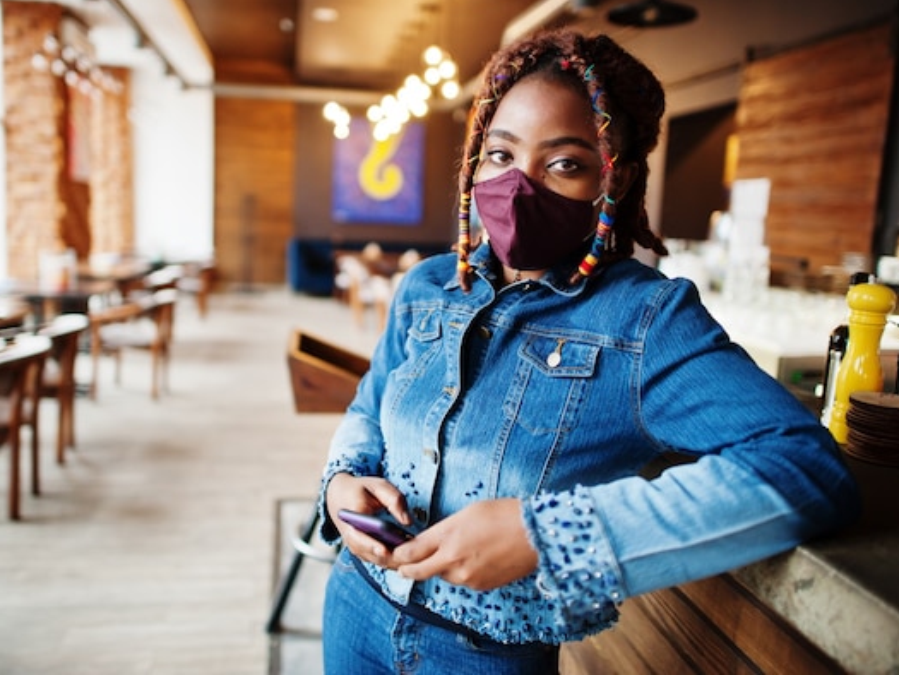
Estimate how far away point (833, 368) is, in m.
1.30
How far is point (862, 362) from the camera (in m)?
1.17
